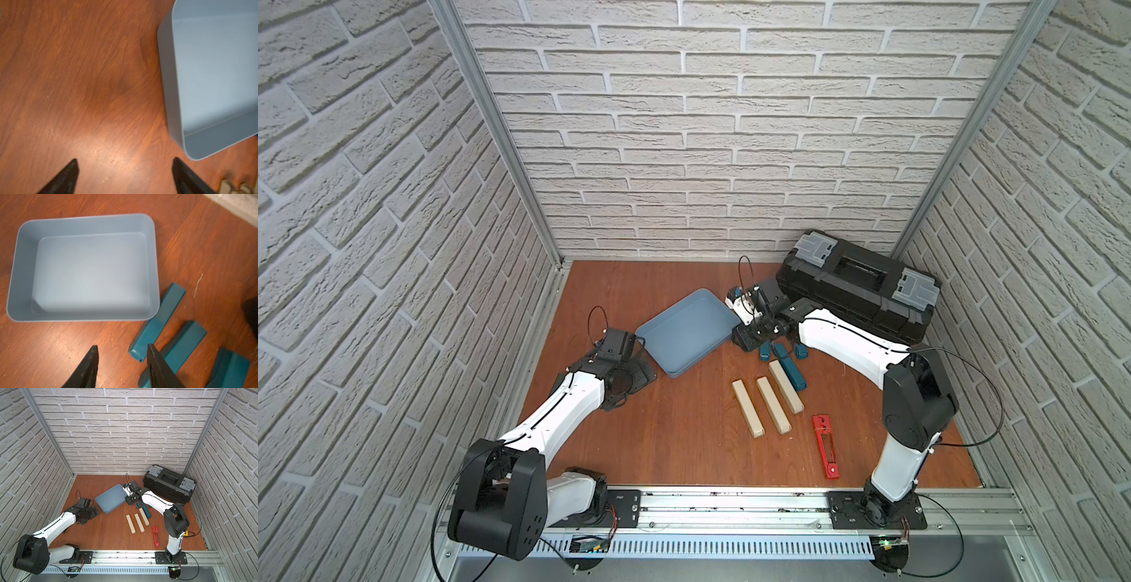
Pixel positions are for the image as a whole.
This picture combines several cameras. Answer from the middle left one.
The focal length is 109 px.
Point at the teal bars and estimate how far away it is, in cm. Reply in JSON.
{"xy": [158, 319], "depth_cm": 18.3}
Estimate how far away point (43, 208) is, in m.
0.27
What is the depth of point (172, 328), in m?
0.21
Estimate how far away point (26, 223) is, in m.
0.22
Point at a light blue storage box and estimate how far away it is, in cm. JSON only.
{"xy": [24, 261], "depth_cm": 21.9}
